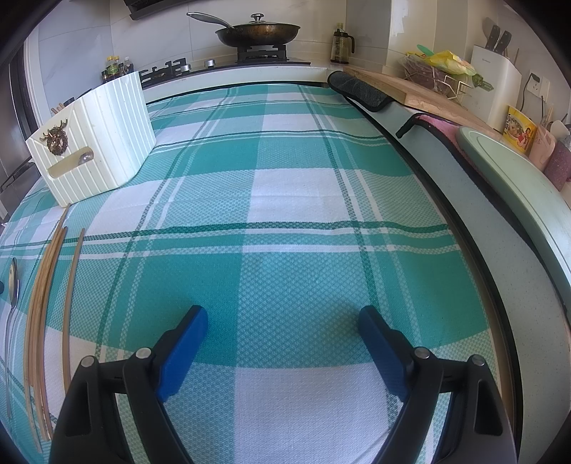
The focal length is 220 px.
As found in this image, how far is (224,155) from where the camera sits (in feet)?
0.74

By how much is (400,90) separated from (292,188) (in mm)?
203

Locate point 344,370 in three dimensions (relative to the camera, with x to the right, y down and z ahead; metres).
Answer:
(0.032, 0.063, 0.097)

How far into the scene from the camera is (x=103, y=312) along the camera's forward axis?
113mm

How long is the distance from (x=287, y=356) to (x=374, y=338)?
0.146 feet

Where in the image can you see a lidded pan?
(258,32)

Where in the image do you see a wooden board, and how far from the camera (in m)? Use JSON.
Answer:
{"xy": [421, 93], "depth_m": 0.226}

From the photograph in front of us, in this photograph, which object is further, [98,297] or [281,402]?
[98,297]

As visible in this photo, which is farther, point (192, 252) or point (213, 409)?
point (192, 252)

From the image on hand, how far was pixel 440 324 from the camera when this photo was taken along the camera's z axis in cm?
10.6

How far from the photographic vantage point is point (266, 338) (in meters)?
0.11

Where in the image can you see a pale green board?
(514,171)

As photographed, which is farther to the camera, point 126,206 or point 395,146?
point 395,146

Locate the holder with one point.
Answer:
(100, 142)

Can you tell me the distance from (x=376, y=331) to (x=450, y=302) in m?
0.08

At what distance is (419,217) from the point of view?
0.17 meters

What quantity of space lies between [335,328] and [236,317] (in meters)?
0.06

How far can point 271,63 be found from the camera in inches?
20.42

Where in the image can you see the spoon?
(13, 285)

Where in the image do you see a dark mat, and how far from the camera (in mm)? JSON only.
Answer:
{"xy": [360, 91], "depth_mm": 289}

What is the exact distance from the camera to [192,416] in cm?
8.1

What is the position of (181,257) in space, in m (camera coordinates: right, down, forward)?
(-0.070, 0.007, 0.142)

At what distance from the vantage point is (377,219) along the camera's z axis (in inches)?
6.36
